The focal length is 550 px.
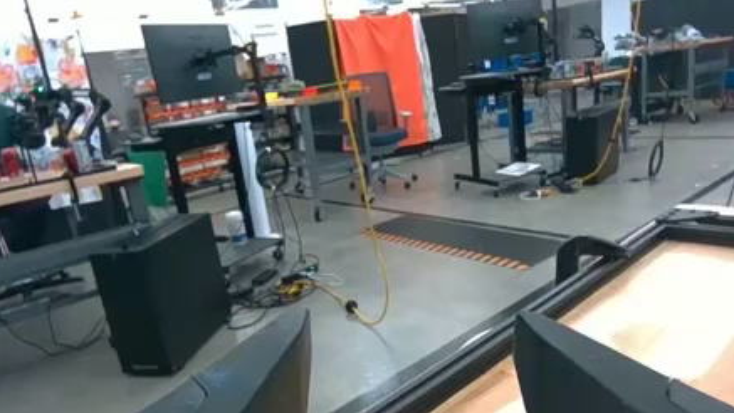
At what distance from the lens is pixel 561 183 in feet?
12.569

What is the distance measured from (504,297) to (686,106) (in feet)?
10.575

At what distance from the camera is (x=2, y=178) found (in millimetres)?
2456

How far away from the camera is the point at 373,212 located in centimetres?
418.7

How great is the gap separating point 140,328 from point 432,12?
3.773 meters

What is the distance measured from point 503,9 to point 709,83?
2.289m

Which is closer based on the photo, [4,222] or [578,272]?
[578,272]

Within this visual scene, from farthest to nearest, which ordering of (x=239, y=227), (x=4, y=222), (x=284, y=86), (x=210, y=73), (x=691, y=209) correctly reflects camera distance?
1. (x=284, y=86)
2. (x=239, y=227)
3. (x=210, y=73)
4. (x=4, y=222)
5. (x=691, y=209)

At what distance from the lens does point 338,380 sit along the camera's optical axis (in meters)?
2.033

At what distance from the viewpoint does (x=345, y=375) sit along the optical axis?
2.064m

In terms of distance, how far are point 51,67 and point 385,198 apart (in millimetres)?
2553

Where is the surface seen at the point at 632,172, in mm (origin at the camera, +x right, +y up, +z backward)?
(1953, 251, -4019)

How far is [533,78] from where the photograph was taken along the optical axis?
365.9 centimetres

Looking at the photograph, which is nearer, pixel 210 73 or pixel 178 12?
pixel 210 73

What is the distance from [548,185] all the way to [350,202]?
64.31 inches

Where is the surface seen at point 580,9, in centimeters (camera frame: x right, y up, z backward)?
(202.0, 186.5, -525.4)

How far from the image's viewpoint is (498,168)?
4.205 metres

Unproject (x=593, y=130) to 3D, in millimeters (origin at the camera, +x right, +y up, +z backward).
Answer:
(1509, 506, -3654)

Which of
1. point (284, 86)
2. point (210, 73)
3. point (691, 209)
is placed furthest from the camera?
point (284, 86)

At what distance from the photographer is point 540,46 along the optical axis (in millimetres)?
3598

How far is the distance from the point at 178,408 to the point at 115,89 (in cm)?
501.3

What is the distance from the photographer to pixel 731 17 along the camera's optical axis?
14.866ft

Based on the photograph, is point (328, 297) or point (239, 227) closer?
point (328, 297)
